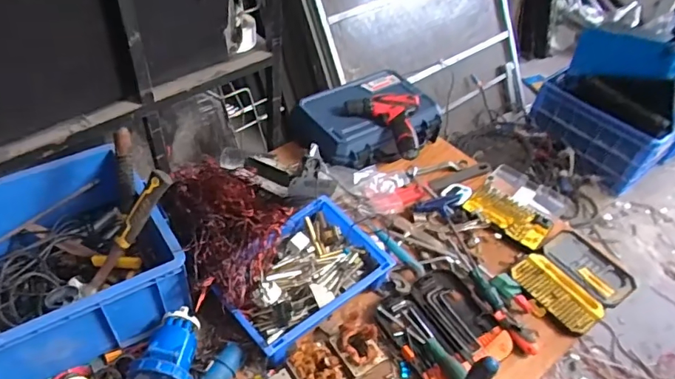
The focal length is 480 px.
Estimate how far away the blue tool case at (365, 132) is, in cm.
126.5
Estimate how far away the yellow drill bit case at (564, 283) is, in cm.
103.5
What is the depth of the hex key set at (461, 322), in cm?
95.0
